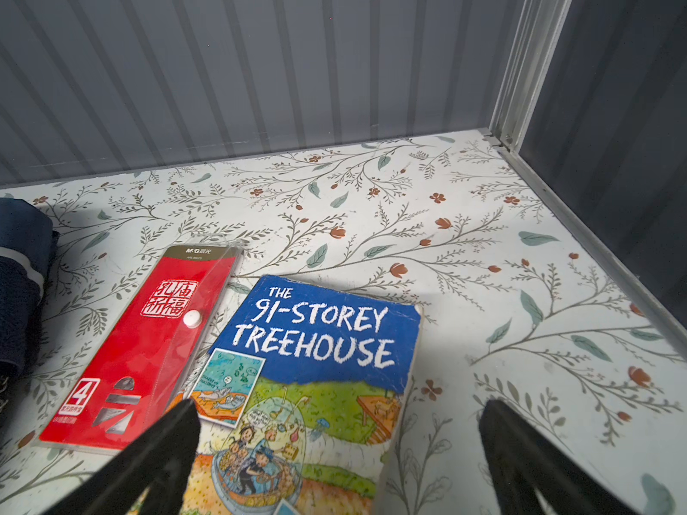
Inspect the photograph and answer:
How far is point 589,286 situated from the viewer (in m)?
0.228

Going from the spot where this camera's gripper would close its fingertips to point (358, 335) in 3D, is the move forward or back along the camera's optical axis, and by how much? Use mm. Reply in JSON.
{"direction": "forward", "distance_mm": 89}

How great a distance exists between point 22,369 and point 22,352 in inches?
0.42

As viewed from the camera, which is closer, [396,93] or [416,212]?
[416,212]

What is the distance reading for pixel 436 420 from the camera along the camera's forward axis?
17.8 cm

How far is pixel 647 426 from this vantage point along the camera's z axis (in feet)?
0.546

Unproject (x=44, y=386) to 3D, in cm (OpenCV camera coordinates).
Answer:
(-21.9, 8.8, 21.3)

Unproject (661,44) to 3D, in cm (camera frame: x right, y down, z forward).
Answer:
(25.7, -16.1, 23.0)

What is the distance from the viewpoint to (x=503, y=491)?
0.084m

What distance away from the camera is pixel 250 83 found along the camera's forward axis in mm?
385

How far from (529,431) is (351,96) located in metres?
0.419

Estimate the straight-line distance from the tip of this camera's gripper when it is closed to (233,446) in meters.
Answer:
0.094

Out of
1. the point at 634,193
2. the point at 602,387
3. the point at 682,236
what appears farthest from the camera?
the point at 634,193

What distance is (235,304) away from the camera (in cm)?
24.8

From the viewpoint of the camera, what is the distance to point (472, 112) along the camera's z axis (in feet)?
1.415

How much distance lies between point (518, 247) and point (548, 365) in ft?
0.341

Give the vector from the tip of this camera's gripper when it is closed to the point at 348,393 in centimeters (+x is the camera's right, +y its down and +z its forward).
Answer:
(0.4, 2.2, 6.6)

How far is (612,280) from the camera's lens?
0.230m

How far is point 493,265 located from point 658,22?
0.223m

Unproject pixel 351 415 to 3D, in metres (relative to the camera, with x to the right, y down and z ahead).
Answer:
(0.004, 0.077, 0.154)

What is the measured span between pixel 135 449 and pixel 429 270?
222 mm

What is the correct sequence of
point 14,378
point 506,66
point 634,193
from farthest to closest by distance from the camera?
point 506,66, point 634,193, point 14,378

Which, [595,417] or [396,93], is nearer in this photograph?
[595,417]

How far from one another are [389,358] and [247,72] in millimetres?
383

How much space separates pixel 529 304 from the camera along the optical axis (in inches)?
8.75

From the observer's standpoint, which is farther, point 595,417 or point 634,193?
point 634,193

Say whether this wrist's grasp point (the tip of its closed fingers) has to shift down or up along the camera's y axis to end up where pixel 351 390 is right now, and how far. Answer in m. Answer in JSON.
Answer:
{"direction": "down", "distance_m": 0.021}
